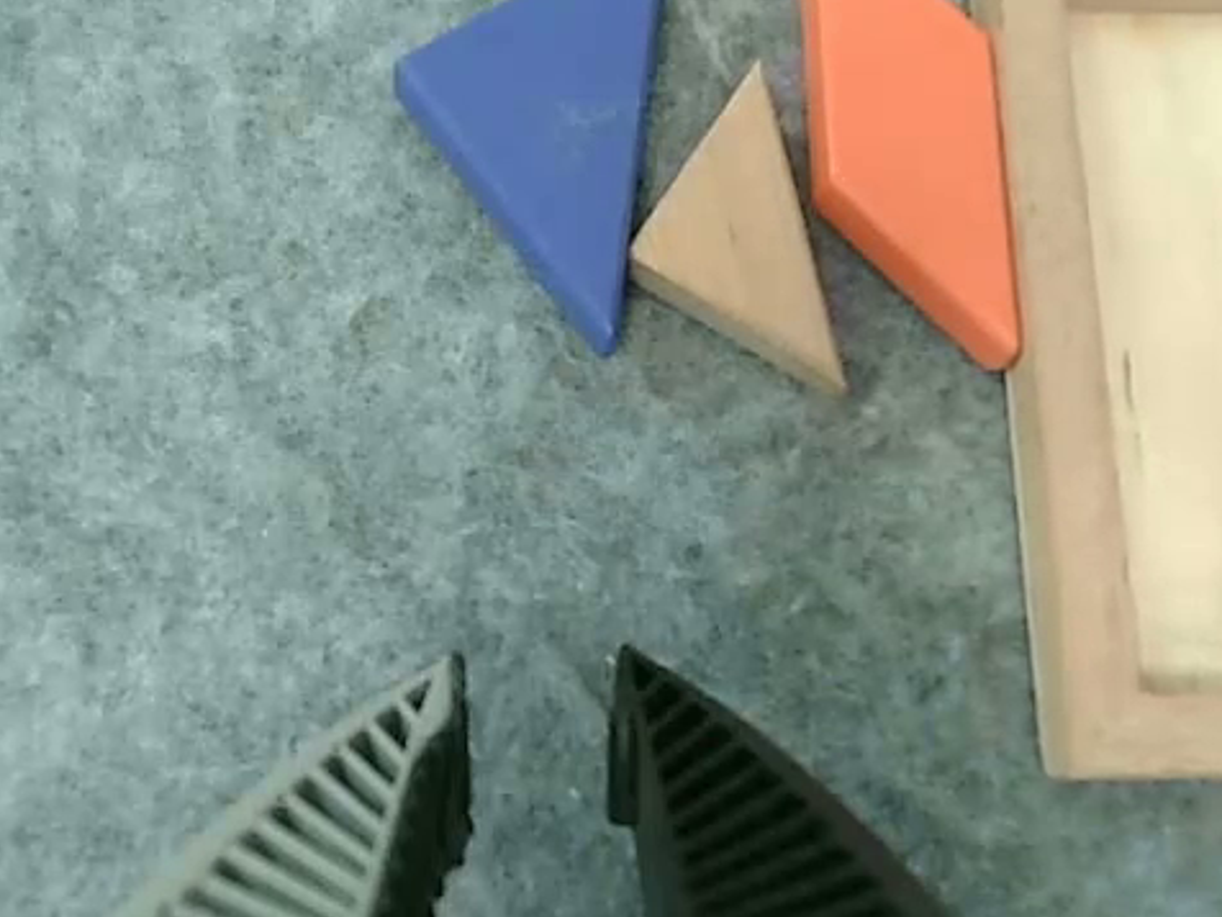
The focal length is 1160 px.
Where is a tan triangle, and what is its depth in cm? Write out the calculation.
Pixel: (745, 240)
Endpoints: (633, 270), (804, 225)
Size in pixels = √((804 - 633)² + (270 - 225)²) = 177 px
Real size ≈ 2.4 cm
Distance = focal length · real size / size in pixels = 1160 · 2.4 / 177 = 15.7 cm
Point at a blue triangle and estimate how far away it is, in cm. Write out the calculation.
Pixel: (545, 111)
Endpoints: (408, 114), (643, 144)
Size in pixels = √((643 - 408)² + (144 - 114)²) = 237 px
Real size ≈ 3.2 cm
Distance = focal length · real size / size in pixels = 1160 · 3.2 / 237 = 15.7 cm
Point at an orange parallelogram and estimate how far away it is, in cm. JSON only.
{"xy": [904, 137], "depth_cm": 15.5}
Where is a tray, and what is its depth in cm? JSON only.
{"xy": [1033, 445], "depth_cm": 15.5}
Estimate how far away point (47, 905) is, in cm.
14.3
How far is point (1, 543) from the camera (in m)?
0.153
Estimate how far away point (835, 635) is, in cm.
15.3
